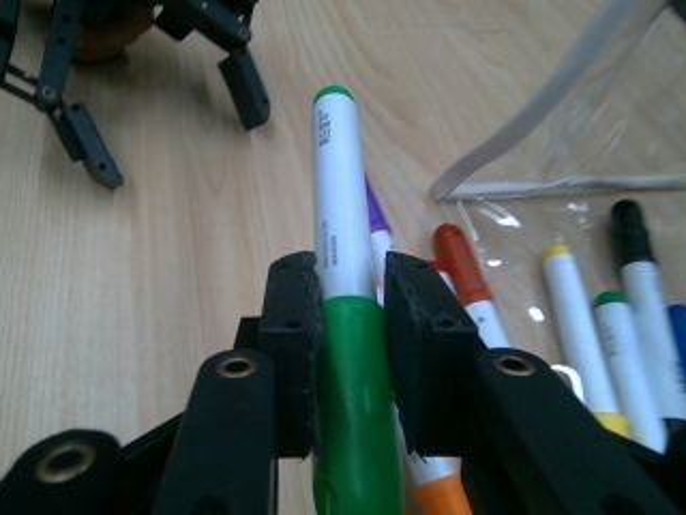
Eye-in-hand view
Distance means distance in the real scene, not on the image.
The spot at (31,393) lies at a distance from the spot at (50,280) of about 5.0 centimetres.
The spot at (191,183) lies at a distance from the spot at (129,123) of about 5.7 centimetres.
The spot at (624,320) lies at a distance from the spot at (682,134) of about 21.7 centimetres.
